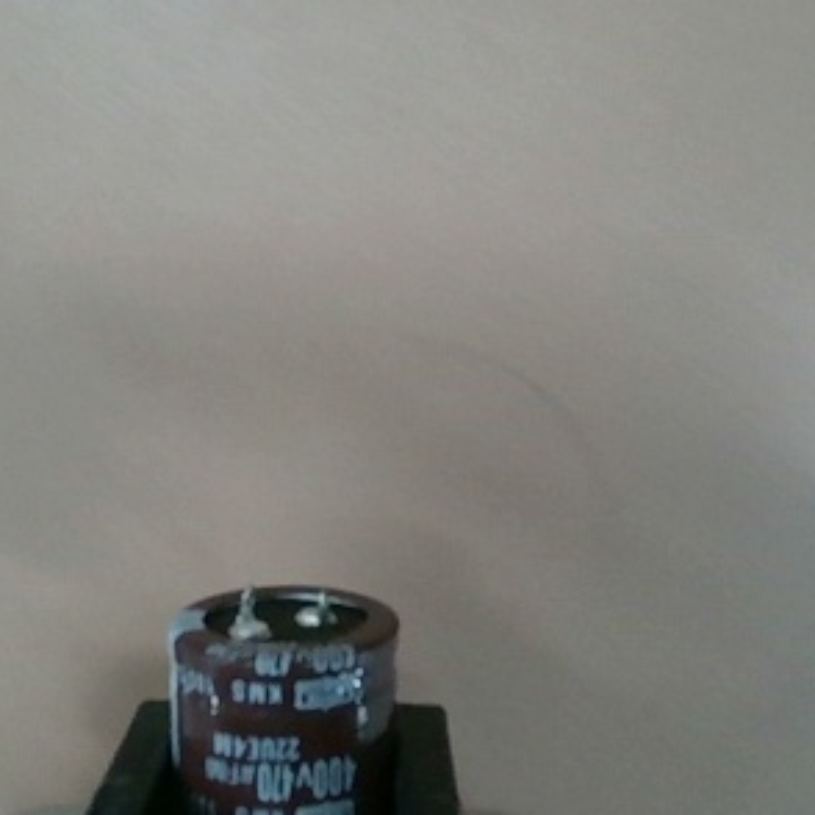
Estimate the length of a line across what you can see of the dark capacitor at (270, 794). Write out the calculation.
Actual size ≈ 2.7 cm
Endpoints: (184, 794), (395, 794)
Size in pixels = 395 - 184 = 211 px
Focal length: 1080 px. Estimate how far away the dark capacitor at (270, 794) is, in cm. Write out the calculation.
Distance = focal length × actual size / size in pixels = 1080 × 2.7 / 211 = 13.8 cm
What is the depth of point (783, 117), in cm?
21.2
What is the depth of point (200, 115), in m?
0.212
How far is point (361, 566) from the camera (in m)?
0.231
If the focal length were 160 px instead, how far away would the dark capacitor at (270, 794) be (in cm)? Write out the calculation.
Distance = focal length × actual size / size in pixels = 160 × 2.7 / 211 = 2.0 cm
